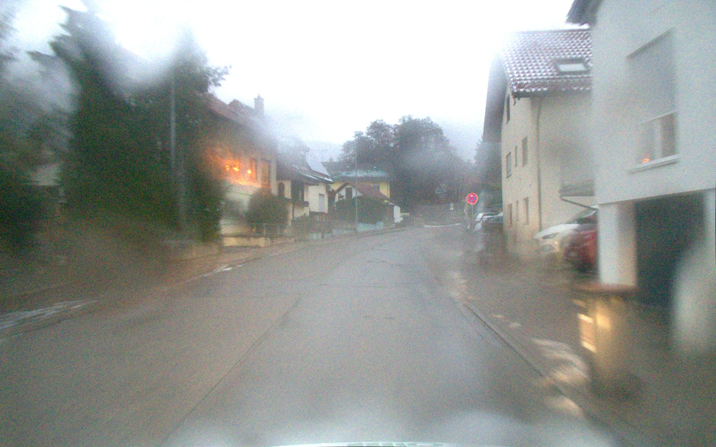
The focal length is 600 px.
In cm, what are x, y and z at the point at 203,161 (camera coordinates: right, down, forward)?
(-601, -208, 2251)

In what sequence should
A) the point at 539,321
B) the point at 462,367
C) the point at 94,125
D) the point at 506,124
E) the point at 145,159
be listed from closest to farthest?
1. the point at 462,367
2. the point at 539,321
3. the point at 94,125
4. the point at 145,159
5. the point at 506,124

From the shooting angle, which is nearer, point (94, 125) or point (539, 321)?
point (539, 321)

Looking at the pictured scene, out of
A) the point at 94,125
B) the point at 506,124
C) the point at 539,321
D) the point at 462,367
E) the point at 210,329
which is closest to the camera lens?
the point at 462,367

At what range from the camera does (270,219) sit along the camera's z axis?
32.8 metres

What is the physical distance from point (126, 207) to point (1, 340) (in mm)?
12345

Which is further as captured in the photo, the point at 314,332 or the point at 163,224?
the point at 163,224

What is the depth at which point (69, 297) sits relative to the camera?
38.5 feet

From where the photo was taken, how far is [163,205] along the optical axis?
20141 mm

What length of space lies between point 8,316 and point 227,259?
503 inches

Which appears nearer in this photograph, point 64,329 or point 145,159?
point 64,329

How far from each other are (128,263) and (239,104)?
24.8 metres

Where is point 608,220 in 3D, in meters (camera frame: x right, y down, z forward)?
(5.72, 0.02, 14.09)

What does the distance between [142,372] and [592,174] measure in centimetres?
1208

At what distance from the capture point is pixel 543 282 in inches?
558

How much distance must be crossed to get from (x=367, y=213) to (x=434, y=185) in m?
20.5

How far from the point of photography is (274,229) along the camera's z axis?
33006 millimetres

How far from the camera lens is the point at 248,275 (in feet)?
55.6

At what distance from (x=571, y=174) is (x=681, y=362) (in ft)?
35.1

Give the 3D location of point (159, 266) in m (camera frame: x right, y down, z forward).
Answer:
(-6.10, 1.34, 18.01)

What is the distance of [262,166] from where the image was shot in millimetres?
36982

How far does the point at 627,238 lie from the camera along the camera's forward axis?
13.2 m

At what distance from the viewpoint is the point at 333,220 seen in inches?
2014
